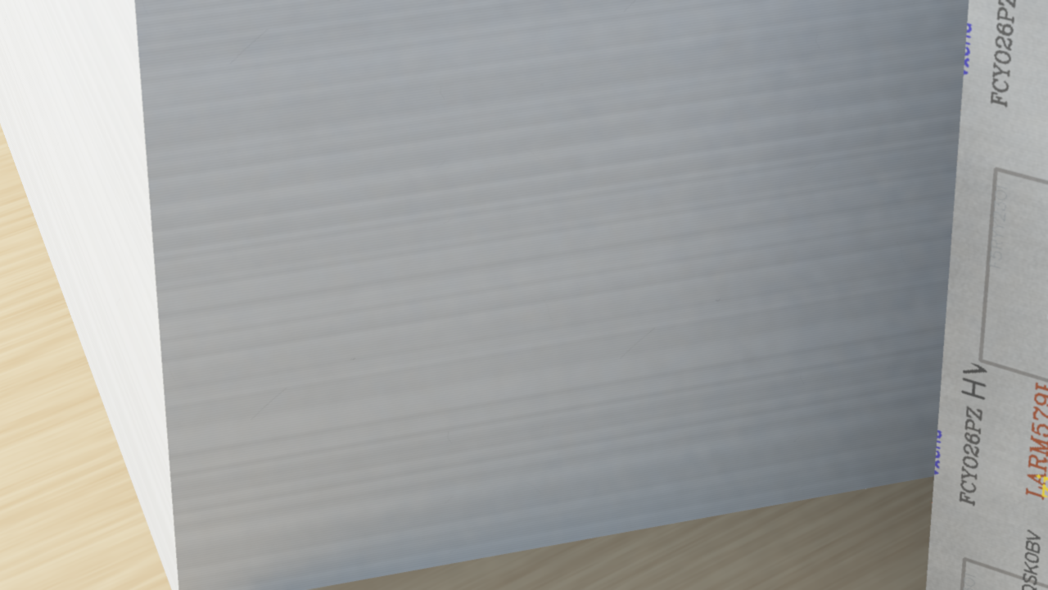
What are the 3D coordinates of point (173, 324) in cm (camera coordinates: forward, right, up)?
(63.4, -7.5, -0.6)

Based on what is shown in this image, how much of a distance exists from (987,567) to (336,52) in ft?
0.585

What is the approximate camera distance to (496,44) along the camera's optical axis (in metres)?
0.626

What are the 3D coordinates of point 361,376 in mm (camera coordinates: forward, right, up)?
(654, -36, -18)

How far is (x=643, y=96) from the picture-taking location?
2.109 feet

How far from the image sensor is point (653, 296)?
66.8cm

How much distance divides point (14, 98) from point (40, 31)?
0.089 m

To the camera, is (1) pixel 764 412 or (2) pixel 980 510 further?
(1) pixel 764 412

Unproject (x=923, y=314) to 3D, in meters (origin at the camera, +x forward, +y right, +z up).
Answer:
(0.693, 0.094, -0.005)

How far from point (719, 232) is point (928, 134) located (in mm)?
53

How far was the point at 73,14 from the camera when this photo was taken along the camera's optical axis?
0.691 m

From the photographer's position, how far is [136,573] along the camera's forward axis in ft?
2.241

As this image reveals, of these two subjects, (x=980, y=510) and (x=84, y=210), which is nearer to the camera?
(x=980, y=510)

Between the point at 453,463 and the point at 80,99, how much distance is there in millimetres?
126

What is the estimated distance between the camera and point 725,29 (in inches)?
25.25

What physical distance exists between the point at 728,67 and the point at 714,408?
0.087 m

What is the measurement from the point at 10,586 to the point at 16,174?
0.695 ft

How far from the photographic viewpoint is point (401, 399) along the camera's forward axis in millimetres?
660

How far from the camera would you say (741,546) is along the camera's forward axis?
69.1cm

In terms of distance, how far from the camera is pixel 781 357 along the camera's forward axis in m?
0.687
